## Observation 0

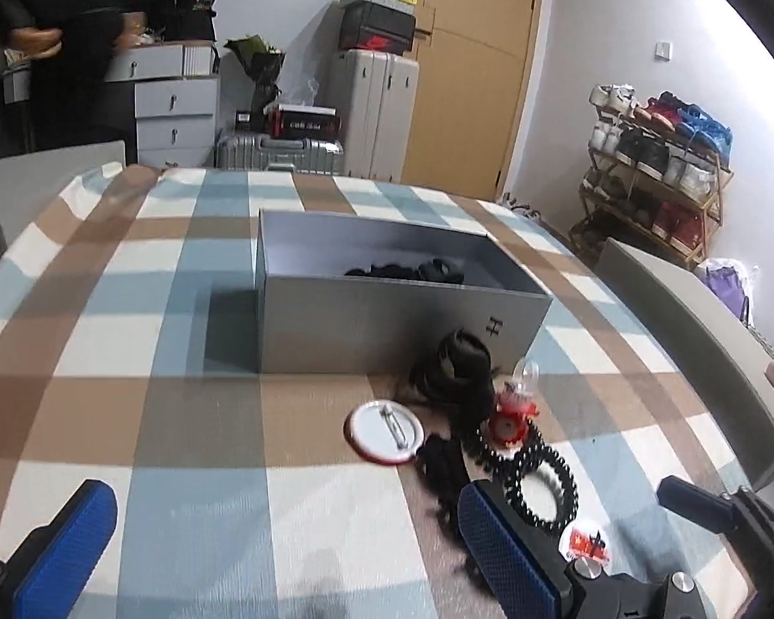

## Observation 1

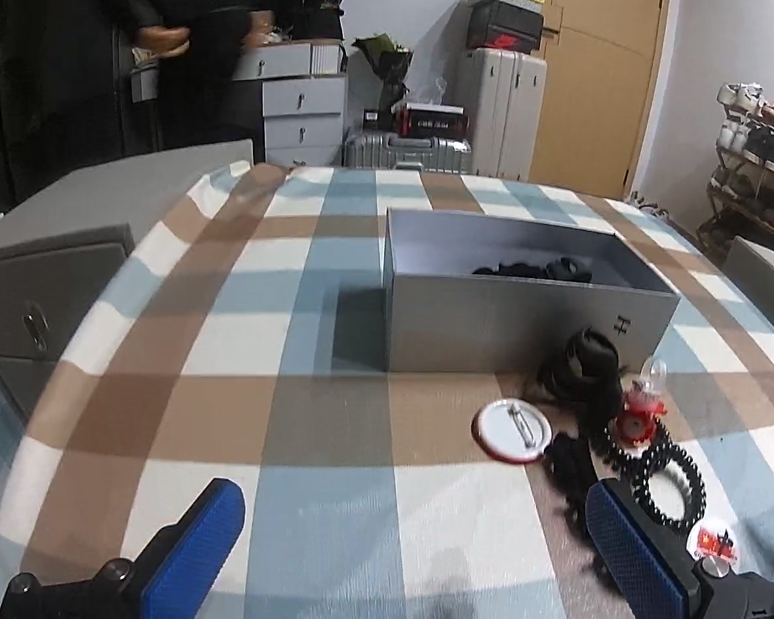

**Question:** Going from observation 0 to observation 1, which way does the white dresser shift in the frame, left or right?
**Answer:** right

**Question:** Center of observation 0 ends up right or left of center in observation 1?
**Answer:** right

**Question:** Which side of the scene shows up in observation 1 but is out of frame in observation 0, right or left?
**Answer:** left

